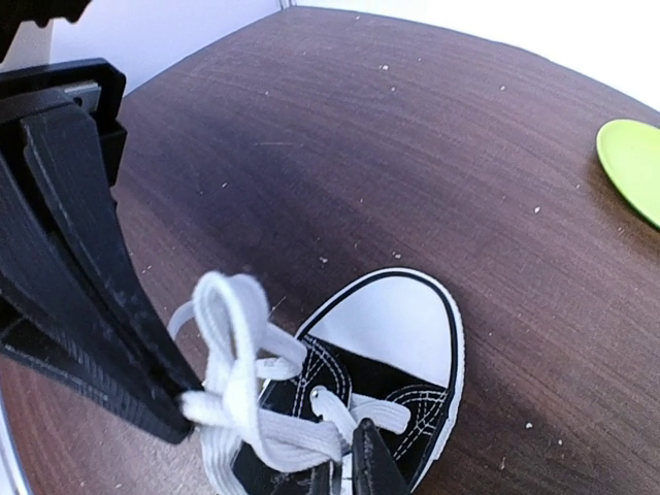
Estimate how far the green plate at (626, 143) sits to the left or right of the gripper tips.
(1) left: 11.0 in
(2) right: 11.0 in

2

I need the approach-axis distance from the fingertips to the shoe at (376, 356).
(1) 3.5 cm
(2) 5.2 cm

2

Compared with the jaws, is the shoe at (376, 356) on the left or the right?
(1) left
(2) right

2

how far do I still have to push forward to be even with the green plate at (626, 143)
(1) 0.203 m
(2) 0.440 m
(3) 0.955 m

1

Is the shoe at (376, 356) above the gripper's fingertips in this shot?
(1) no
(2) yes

2

